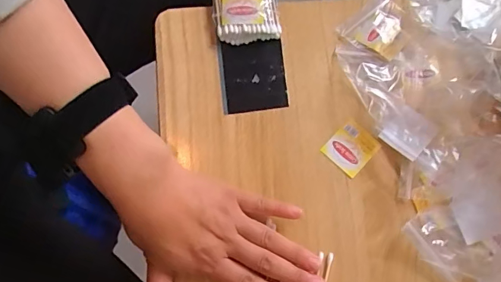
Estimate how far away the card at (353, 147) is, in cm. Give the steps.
Edge pixels: (366, 131), (336, 166)
True size ~ 4.2 cm
Size in the image = sqrt((366 - 336)**2 + (166 - 131)**2) = 46 px
Focal length ~ 410 px
Depth = focal length * true size / size in the image = 410 * 4.2 / 46 = 37.4 cm
